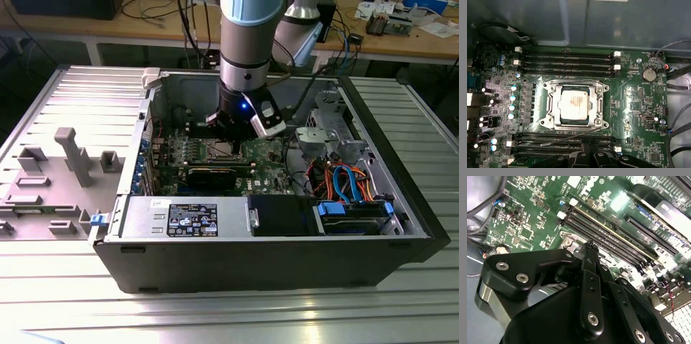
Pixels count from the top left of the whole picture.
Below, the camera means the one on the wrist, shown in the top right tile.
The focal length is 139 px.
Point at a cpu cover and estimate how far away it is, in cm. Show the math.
Position in the image: (599, 105)
Edges: (572, 130), (573, 79)
Apparent size = √((573 − 572)² + (130 − 79)²) = 51 px
Actual size ≈ 7.7 cm
Distance from the camera = focal length × actual size ÷ apparent size = 139 × 7.7 ÷ 51 = 21.0 cm
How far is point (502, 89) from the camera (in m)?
0.212
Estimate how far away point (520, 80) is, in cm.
21.4
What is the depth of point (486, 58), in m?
0.218
